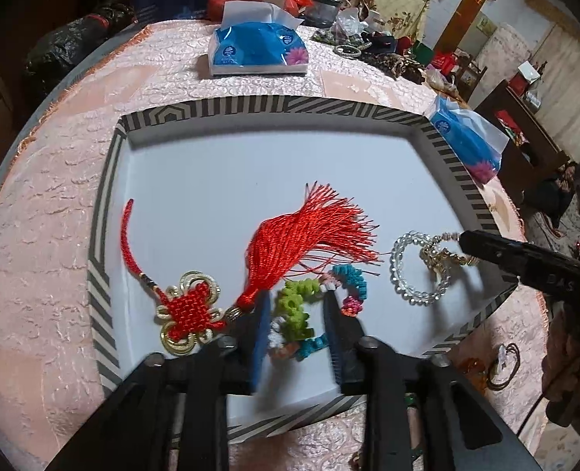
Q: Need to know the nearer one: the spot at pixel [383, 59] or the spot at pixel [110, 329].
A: the spot at pixel [110, 329]
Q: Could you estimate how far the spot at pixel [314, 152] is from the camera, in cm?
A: 20.6 centimetres
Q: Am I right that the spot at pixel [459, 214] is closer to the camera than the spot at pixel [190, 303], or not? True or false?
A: false
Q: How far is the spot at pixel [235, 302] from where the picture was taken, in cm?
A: 13.1 centimetres
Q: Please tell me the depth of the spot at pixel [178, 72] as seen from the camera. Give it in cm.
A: 24.2 centimetres
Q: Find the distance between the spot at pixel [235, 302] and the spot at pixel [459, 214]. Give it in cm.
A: 24.2 centimetres
